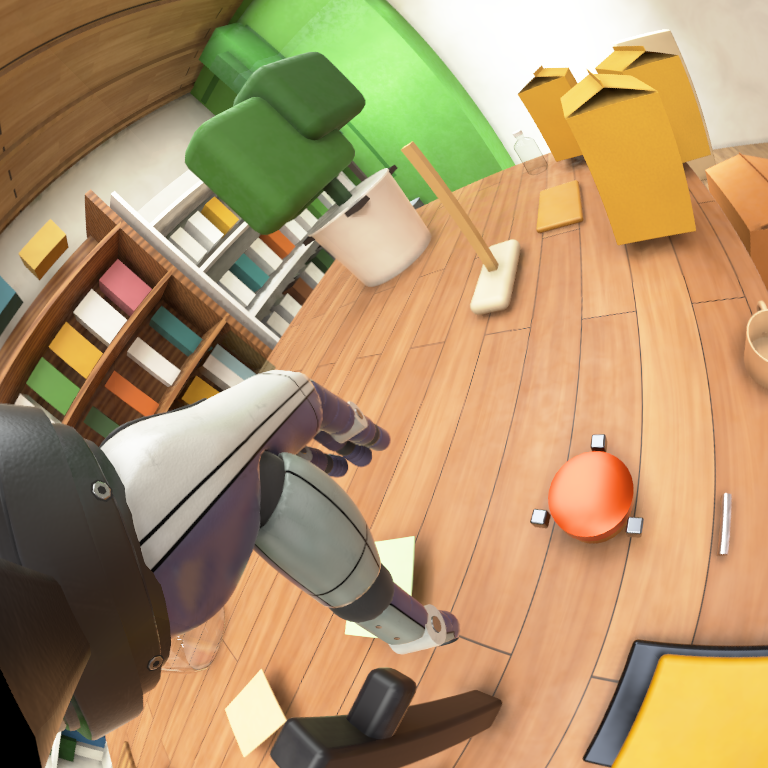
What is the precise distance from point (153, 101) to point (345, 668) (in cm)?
386.6

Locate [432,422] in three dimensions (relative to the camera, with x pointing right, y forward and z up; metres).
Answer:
(0.096, 0.671, -0.076)

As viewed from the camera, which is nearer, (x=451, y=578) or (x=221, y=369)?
(x=451, y=578)

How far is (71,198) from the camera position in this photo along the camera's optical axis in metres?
1.584

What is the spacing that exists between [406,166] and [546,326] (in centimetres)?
247.1

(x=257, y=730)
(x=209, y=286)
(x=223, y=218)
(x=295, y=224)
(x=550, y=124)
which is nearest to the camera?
(x=257, y=730)

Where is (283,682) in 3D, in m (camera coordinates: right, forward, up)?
(-0.196, 0.469, -0.584)

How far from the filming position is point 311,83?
862 mm

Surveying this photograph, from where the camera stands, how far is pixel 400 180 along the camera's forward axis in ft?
8.417

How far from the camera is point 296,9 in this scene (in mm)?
1352

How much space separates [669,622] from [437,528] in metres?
0.378

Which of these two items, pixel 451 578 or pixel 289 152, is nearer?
pixel 451 578

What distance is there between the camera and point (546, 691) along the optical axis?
256mm

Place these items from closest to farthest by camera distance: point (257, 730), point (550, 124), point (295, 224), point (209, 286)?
point (257, 730) → point (550, 124) → point (209, 286) → point (295, 224)

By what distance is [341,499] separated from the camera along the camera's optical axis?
0.280 feet

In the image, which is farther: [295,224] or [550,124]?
[295,224]

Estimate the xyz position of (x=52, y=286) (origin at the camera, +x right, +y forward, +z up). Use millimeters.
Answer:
(-2209, 1449, 650)

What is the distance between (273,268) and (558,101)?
6.783 ft

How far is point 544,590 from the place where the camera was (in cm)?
34.8

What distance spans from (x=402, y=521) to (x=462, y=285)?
638mm

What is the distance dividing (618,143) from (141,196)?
122.55 inches

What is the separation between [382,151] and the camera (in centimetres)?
236.8

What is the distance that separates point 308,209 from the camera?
102.02 inches
